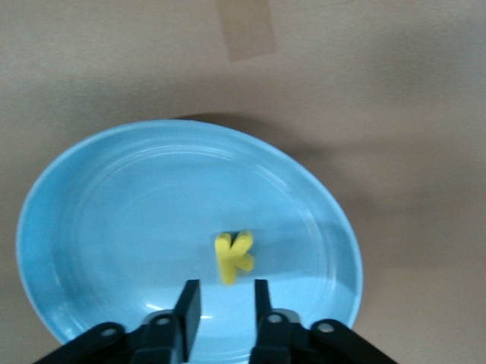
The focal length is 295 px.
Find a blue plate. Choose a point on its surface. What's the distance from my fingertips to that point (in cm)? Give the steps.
Where the fingertips would meet: at (226, 296), depth ~ 16.4 cm
Blue plate: at (114, 228), depth ~ 17.7 cm
Ahead = object depth - fingertip depth = 17.7 - 16.4 = 1.3 cm
Right of the fingertips ~ -6.9 cm
Down from the fingertips ~ -3.6 cm
Straight-line distance = sqrt(ahead**2 + right**2 + down**2) = sqrt(1.3**2 + (-6.9)**2 + (-3.6)**2) = 7.9 cm
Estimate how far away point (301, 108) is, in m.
0.15
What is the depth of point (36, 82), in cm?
15.6
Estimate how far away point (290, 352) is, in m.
0.10
